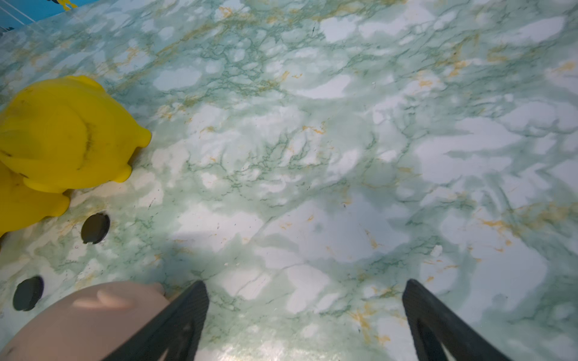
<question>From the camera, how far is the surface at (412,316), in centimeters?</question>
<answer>8.5</answer>
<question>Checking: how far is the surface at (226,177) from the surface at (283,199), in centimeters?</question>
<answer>7.4</answer>
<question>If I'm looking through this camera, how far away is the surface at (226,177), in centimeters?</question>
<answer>23.3</answer>
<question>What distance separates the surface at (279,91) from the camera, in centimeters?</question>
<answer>25.4</answer>
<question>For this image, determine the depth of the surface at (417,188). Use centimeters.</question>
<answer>18.9</answer>
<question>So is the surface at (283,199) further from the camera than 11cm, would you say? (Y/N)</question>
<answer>Y.</answer>
